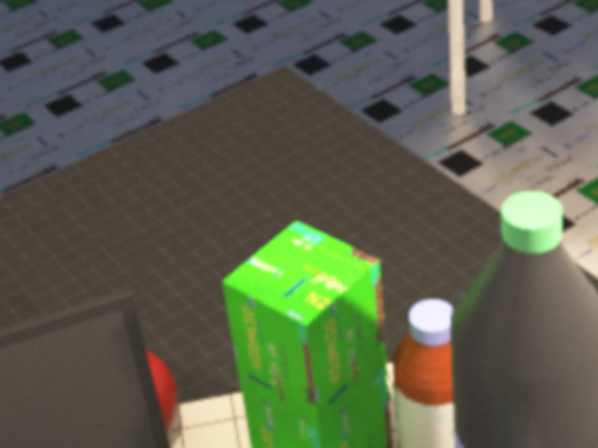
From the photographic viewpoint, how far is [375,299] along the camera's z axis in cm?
83.0

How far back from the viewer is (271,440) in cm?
88.6

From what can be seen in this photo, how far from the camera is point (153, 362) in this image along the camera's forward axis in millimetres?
950

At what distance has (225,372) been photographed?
3.376 ft

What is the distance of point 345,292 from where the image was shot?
31.43 inches

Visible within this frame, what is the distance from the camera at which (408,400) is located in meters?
0.880

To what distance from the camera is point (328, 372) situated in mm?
818

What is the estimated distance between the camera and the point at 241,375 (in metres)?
0.864

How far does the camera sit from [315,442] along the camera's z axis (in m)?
0.846
